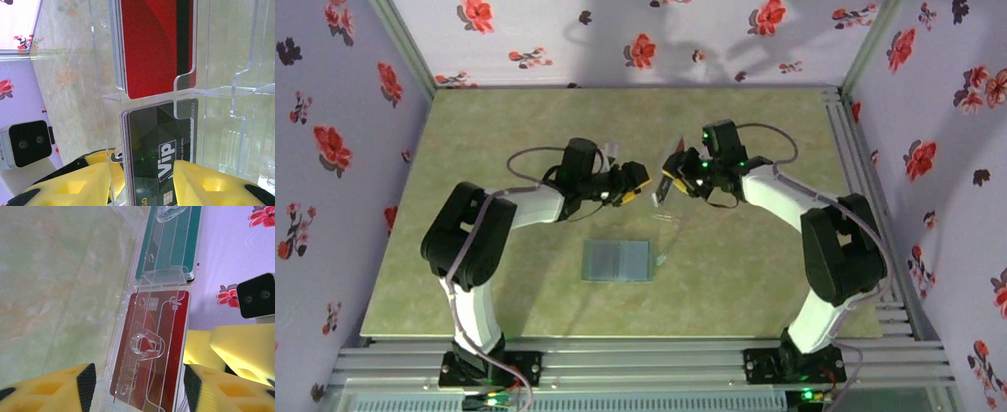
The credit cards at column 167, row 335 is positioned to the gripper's right.
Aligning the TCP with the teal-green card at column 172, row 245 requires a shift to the right.
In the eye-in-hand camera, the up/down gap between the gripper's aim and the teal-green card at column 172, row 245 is 5.2 cm up.
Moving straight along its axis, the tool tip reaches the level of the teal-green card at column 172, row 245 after 6.8 cm.
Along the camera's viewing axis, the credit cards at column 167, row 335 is 11.3 cm out.
